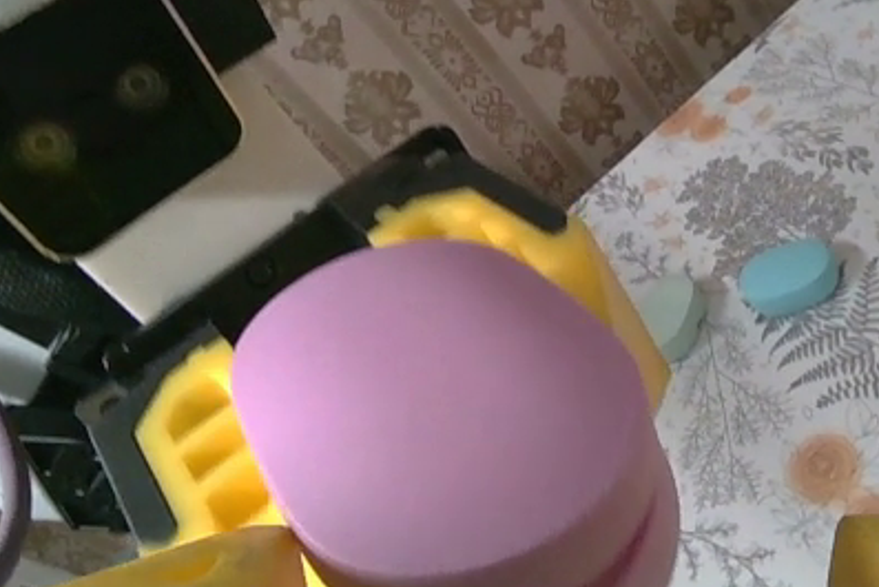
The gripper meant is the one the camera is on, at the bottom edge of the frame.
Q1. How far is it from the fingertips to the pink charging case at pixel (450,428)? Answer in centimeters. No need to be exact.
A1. 2 centimeters

